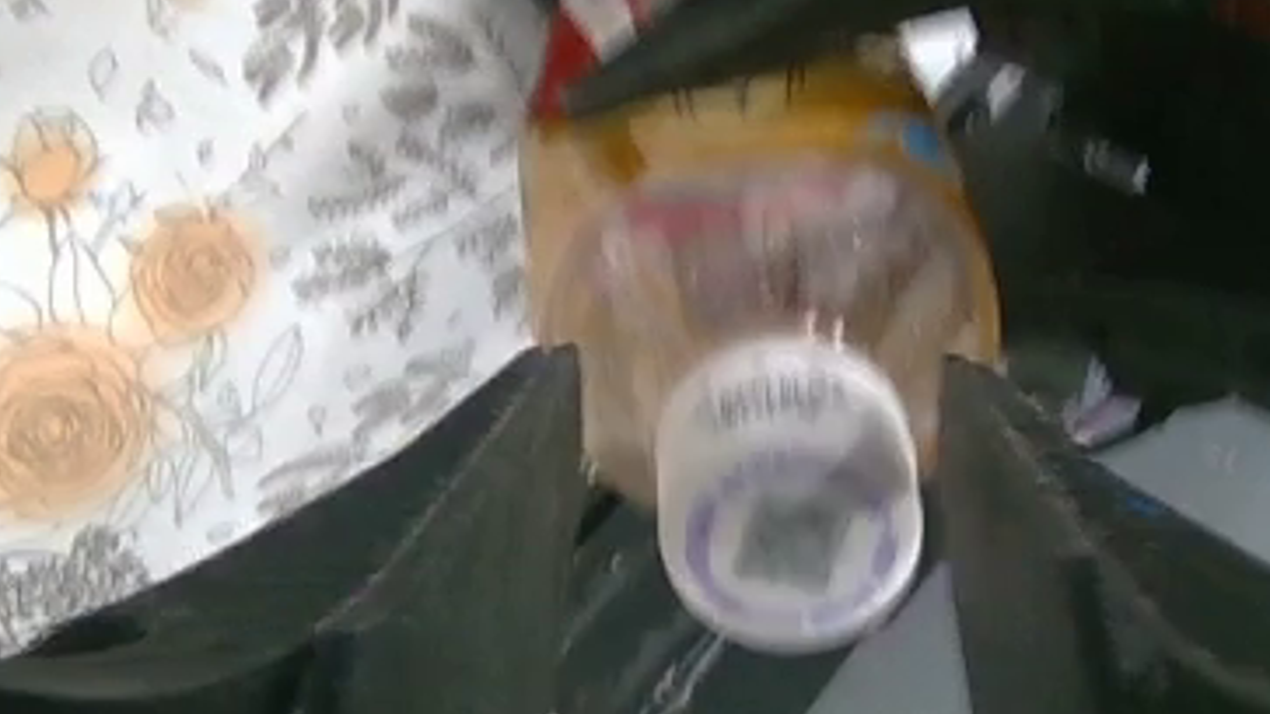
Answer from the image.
how wide would u say the cap at <785, 435> is
Round it.
=> ~3 cm
From the camera's point of view, is the cap at <785, 435> or the bottle at <753, 253> farther away?
=> the bottle
